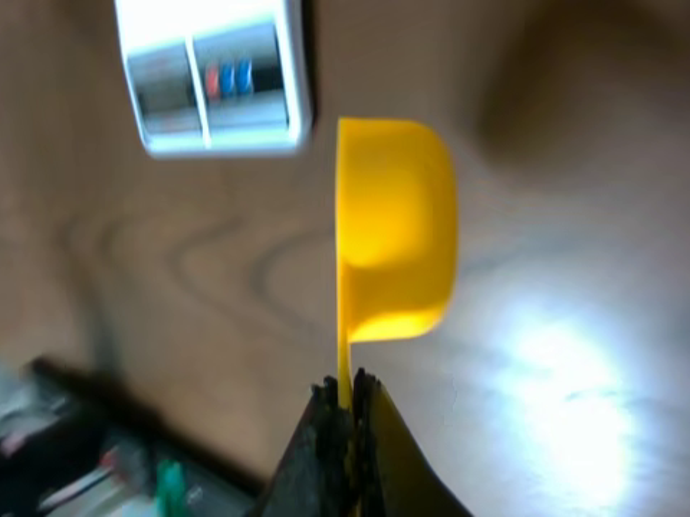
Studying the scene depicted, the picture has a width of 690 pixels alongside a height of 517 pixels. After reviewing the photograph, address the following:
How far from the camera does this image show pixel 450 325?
9.06 inches

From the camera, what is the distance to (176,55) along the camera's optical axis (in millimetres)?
278

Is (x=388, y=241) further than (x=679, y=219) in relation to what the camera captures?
No

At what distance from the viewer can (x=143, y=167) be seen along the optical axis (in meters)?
0.36

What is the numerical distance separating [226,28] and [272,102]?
1.92 inches

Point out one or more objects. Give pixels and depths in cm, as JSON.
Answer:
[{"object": "yellow scoop", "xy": [394, 229], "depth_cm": 10.1}]

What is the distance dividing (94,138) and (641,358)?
425mm

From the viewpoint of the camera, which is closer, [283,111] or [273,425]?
[283,111]

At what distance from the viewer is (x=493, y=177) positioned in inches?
7.96

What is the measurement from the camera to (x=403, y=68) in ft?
0.71

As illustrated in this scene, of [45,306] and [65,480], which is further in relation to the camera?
[45,306]

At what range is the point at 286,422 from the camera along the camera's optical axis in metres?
0.32

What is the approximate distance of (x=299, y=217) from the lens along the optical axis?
0.28 m

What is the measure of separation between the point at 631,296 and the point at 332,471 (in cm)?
16.3

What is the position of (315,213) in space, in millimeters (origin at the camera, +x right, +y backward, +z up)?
(-17, -267, 26)

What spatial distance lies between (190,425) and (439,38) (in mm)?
362

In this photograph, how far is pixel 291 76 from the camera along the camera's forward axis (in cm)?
23.3

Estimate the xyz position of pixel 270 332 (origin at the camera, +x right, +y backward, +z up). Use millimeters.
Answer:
(-50, -312, -49)
